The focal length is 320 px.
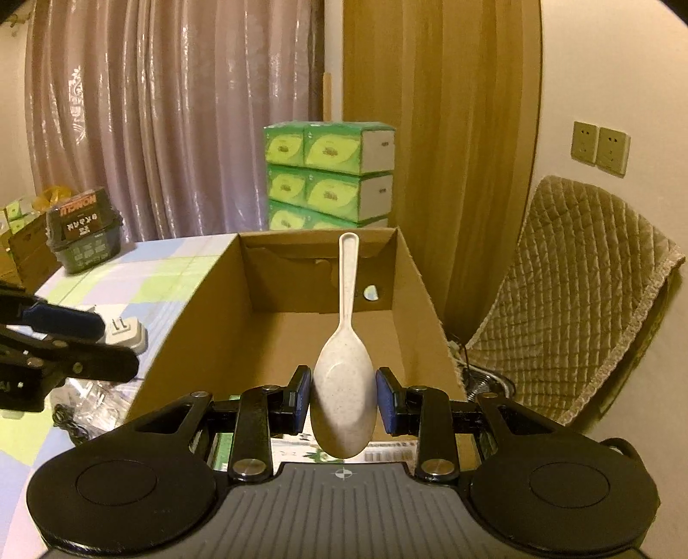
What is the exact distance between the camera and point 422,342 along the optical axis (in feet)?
0.92

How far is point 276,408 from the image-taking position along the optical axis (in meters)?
0.10

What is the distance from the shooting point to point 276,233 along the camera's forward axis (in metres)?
0.40

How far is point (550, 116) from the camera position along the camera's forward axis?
57.3cm

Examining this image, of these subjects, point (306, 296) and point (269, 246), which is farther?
point (306, 296)

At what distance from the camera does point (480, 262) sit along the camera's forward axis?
0.84m

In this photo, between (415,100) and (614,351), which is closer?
(614,351)

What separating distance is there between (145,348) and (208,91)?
4.436ft

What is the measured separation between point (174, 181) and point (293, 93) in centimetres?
71.3

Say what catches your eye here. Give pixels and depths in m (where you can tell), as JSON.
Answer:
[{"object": "dark basket", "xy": [84, 241], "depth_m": 0.558}, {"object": "white plug adapter", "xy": [129, 333], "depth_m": 0.380}, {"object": "white speckled spoon", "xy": [348, 293]}, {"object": "open cardboard box", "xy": [202, 327], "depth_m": 0.291}]

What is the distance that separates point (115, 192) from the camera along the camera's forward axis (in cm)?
130.7

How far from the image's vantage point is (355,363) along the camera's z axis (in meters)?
0.14

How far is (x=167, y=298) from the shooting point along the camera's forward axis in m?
0.50

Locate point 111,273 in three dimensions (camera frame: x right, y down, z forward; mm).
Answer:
(-512, -54, 579)

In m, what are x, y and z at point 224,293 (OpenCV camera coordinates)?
(-0.135, -0.006, 0.352)

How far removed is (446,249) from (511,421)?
776 millimetres

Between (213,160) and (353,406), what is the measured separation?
5.161 feet

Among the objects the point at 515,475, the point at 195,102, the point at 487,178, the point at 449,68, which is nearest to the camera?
the point at 515,475
